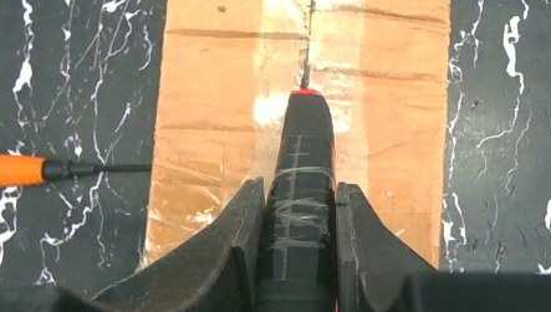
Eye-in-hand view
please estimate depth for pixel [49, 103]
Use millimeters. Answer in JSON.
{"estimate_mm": 495}
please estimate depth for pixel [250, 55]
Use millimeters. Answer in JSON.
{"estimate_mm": 242}
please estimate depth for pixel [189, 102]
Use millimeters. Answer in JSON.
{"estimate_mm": 243}
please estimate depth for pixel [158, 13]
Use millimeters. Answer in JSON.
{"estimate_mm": 486}
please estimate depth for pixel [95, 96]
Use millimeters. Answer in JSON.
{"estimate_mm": 490}
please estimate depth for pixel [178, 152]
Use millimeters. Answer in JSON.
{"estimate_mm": 243}
